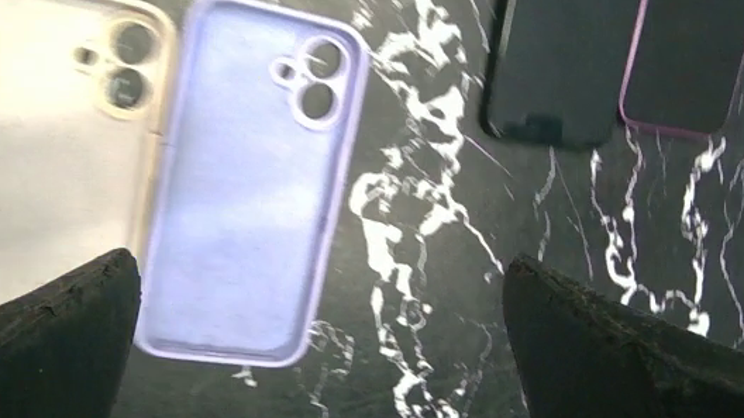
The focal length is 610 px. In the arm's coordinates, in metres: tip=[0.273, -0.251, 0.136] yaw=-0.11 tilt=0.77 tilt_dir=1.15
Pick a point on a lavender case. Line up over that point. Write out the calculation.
Lavender case: pixel (243, 176)
Where the gripper would land: (242, 196)
Gap right in the picture ~ 0.000 m
Gap up in the picture ~ 0.008 m
Picture right, in the arm's axes = (cos(yaw), sin(yaw)) = (cos(-0.11), sin(-0.11)) = (0.994, -0.110)
Picture up, in the arm's axes = (-sin(yaw), cos(yaw)) = (0.110, 0.994)
Move = gap right * picture right + gap up * picture up = 0.000 * (0.994, -0.110) + 0.008 * (0.110, 0.994) = (0.001, 0.008) m
New position = tip + move = (0.273, -0.251) + (0.001, 0.008) = (0.274, -0.243) m
Length of the move = sqrt(0.001**2 + 0.008**2) = 0.008 m
Lined up to begin with (within 0.02 m)? 0.008 < 0.02, so yes
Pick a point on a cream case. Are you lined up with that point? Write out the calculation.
Cream case: pixel (37, 145)
Where the gripper would land: (242, 196)
Gap right in the picture ~ -0.080 m
Gap up in the picture ~ 0.022 m
Picture right, in the arm's axes = (cos(yaw), sin(yaw)) = (cos(-0.11), sin(-0.11)) = (0.994, -0.110)
Picture up, in the arm's axes = (-sin(yaw), cos(yaw)) = (0.110, 0.994)
Move = gap right * picture right + gap up * picture up = -0.080 * (0.994, -0.110) + 0.022 * (0.110, 0.994) = (-0.077, 0.031) m
New position = tip + move = (0.273, -0.251) + (-0.077, 0.031) = (0.196, -0.220) m
Length of the move = sqrt((-0.077)**2 + 0.031**2) = 0.083 m
Lined up (within 0.02 m)? 0.083 >= 0.02, so no
